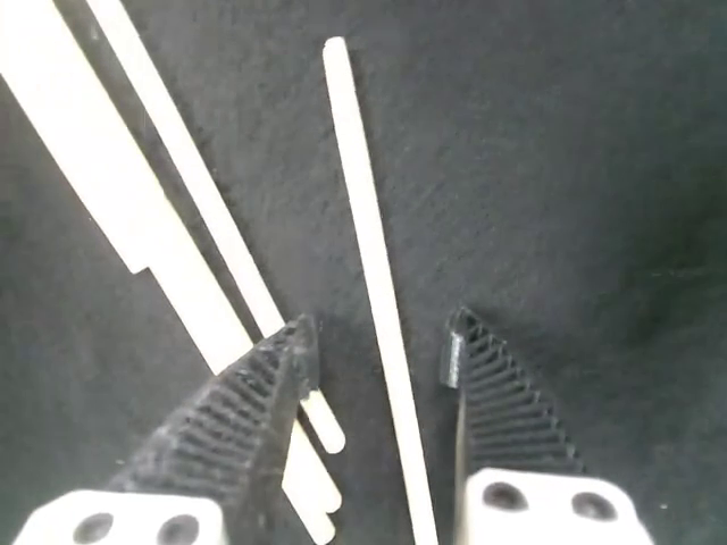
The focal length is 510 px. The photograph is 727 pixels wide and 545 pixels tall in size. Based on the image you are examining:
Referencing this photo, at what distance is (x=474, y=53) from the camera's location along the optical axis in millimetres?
119

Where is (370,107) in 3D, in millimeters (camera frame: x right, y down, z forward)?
(-1, -39, 120)

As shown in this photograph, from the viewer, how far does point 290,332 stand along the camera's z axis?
4.81 inches

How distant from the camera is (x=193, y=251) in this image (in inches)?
4.86

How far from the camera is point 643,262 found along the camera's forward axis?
0.128 m

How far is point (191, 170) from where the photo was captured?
0.397ft

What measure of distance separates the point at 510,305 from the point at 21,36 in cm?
13.0

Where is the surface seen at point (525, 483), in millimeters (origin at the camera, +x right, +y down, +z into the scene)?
(23, 32, 79)

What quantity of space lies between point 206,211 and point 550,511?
0.095m

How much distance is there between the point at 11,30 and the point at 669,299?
168 millimetres

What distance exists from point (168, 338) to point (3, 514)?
6.5cm

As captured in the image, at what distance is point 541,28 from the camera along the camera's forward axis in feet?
0.391

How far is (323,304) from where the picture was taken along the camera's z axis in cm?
12.7

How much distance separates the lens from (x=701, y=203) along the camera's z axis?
0.416 feet

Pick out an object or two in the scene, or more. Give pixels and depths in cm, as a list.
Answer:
- thin chopstick [369, 250]: 12.5 cm
